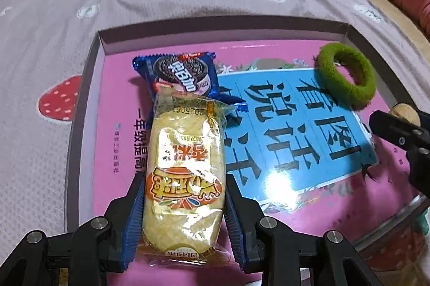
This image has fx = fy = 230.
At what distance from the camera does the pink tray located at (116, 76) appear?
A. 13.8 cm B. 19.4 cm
B

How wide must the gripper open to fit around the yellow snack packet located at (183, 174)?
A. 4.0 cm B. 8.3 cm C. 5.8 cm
A

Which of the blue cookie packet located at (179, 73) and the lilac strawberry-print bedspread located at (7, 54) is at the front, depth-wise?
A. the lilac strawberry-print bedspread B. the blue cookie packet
B

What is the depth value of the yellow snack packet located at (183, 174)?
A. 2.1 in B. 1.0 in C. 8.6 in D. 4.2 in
D

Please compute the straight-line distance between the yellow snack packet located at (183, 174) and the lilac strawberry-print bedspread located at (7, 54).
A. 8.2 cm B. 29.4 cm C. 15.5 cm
B

